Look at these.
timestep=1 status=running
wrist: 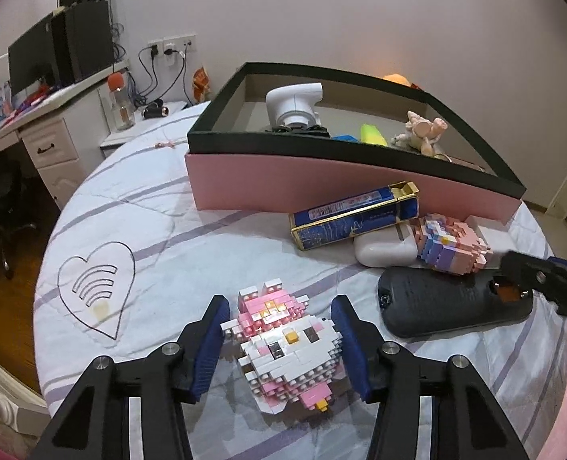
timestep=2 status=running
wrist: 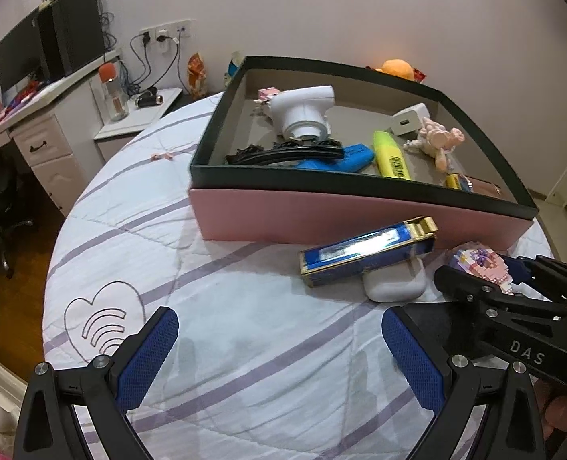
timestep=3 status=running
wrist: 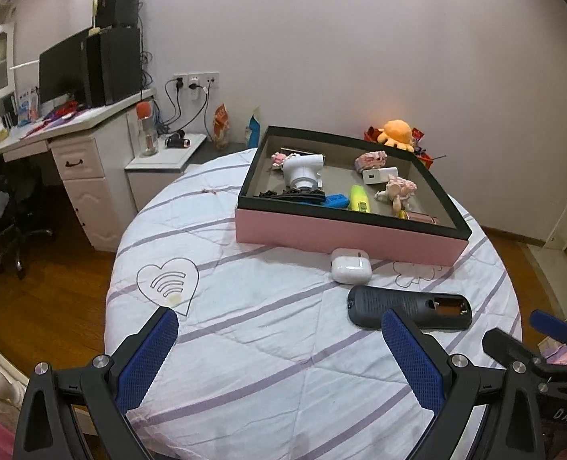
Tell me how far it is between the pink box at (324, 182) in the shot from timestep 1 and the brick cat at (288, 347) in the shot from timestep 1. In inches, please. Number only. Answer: 3.9
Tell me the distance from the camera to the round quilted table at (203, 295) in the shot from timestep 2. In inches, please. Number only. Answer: 5.2
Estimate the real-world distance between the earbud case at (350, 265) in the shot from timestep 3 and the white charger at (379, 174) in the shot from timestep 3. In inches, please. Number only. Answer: 7.5
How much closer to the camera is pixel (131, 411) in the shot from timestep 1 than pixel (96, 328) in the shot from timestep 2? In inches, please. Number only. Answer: 1.3
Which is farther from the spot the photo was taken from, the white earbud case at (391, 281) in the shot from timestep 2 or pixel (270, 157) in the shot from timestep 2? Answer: pixel (270, 157) in the shot from timestep 2
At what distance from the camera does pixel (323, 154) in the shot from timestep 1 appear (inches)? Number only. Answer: 5.4
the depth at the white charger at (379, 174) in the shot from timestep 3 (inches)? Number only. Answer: 14.2
